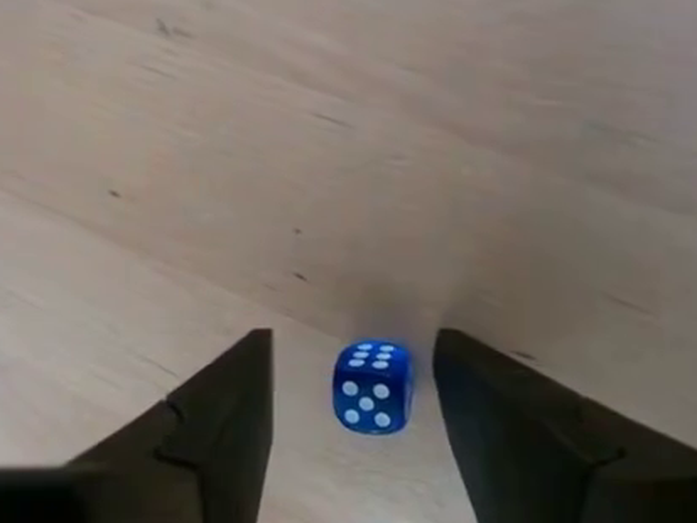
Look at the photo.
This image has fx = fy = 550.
Input: Am I right that pixel (64,311) is closer to the camera than pixel (431,134), or not?
Options: Yes | No
Output: No
Input: What distance separates pixel (307,375) from the camera?
Options: 0.050 m | 0.033 m | 0.076 m | 0.117 m
Output: 0.117 m
Input: Where along the depth axis is pixel (520,213), counting from the camera?
Options: 0.050 m | 0.096 m | 0.359 m | 0.186 m
Output: 0.096 m
Input: In the actual world, pixel (307,375) is how far from pixel (64,311)?
Options: 0.064 m | 0.115 m | 0.019 m | 0.035 m
Output: 0.064 m
Input: Can you tell how far pixel (230,299) is from the camera?
Options: 0.196 m | 0.116 m
Output: 0.116 m
